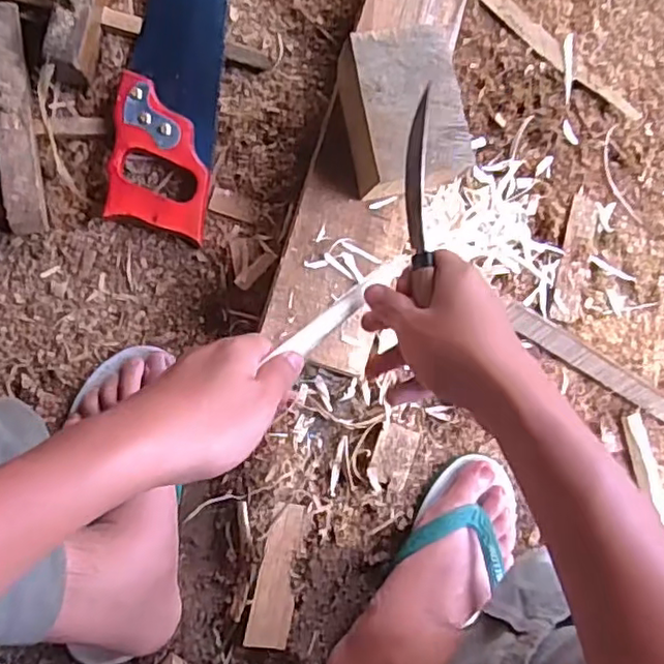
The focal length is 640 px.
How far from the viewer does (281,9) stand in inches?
24.31

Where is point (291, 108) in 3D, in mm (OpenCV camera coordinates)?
(-38, -211, 605)

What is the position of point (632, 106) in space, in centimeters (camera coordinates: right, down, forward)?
(30.6, -23.0, 65.5)

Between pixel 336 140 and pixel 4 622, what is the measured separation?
43.1 cm

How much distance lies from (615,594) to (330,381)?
345 mm

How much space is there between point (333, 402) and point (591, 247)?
0.960 feet

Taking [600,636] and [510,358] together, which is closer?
[600,636]

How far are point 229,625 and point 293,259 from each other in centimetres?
32.8

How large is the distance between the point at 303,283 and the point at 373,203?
94 mm

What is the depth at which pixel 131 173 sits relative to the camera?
594 millimetres

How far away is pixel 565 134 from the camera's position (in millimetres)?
638

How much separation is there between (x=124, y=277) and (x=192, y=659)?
345 millimetres

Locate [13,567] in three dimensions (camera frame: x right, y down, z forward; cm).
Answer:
(-12.5, 9.3, 25.3)

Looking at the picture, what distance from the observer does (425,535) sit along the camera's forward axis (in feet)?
1.892

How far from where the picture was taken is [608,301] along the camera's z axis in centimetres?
61.7

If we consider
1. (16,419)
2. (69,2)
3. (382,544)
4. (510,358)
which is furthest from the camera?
(382,544)

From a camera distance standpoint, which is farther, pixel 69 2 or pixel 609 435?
pixel 609 435

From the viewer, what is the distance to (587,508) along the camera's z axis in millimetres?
296

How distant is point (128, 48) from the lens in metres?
0.584

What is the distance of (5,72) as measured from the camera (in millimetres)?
532

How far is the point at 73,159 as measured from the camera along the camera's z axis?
58.7cm

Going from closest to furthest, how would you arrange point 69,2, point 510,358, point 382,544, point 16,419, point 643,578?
point 643,578
point 510,358
point 16,419
point 69,2
point 382,544
